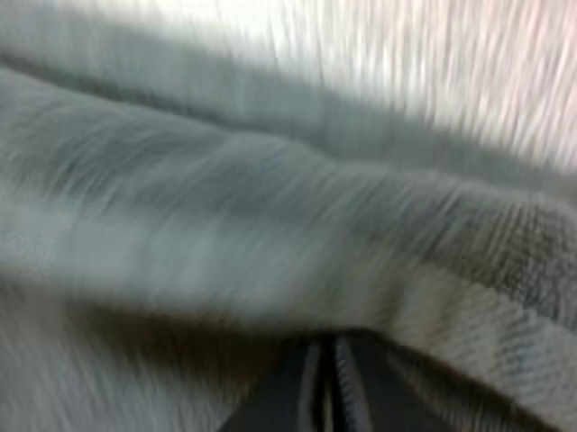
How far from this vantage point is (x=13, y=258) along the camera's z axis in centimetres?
14.1

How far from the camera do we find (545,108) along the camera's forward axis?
11.8 cm

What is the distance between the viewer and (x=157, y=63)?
139 millimetres

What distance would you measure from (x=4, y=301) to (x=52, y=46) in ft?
0.222

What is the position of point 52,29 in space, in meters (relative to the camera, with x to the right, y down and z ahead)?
(-0.062, -0.050, 0.141)

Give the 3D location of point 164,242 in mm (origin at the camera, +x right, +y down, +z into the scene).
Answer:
(-32, 4, 133)

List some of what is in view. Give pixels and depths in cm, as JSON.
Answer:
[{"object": "towel", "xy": [271, 226], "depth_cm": 13.0}]

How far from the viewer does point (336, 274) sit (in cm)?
12.7

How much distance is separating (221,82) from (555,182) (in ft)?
0.269

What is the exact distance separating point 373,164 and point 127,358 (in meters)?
0.079

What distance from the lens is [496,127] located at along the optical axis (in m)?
0.126

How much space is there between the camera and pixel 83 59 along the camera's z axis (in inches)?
5.65

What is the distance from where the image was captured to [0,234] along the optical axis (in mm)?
140

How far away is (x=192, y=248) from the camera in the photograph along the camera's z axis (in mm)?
132

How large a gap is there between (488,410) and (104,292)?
0.314 ft
